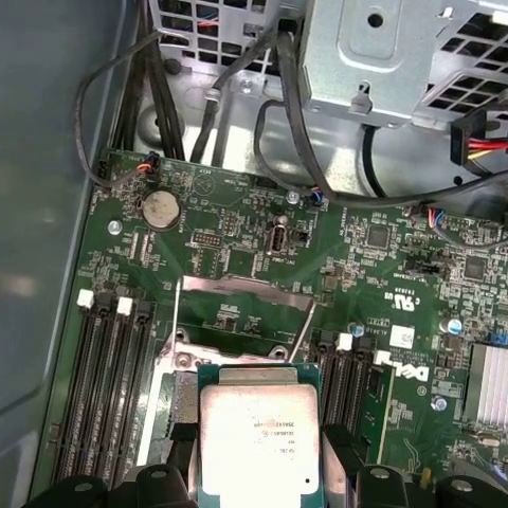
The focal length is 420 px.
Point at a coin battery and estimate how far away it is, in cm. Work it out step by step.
Pixel: (159, 210)
Endpoints: (152, 193), (169, 227)
Span in pixels = √((169 - 152)² + (227 - 193)²) = 38 px
Physical span ≈ 2.1 cm
Depth = focal length · physical span / span in pixels = 420 · 2.1 / 38 = 23.2 cm
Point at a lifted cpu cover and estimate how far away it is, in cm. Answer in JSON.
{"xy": [245, 289], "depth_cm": 23.2}
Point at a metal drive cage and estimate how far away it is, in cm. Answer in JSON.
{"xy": [399, 53], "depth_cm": 15.8}
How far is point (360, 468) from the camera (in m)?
0.115
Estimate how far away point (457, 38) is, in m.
0.186
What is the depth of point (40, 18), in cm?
14.5
